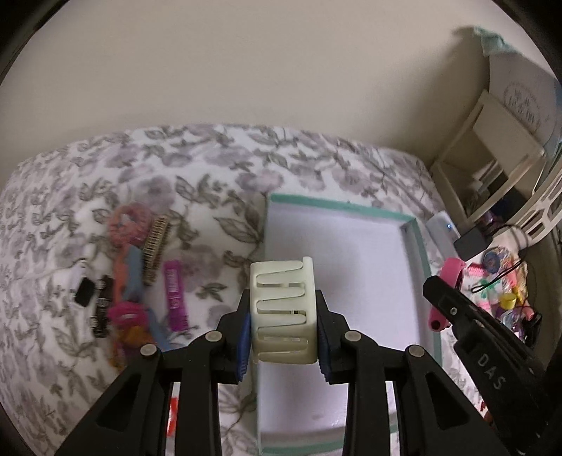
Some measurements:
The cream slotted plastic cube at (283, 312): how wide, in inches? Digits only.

1.2

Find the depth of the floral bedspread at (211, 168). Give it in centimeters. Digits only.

30.7

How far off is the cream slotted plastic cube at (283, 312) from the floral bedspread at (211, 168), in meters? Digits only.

0.276

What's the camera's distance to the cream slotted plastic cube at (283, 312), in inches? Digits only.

3.8

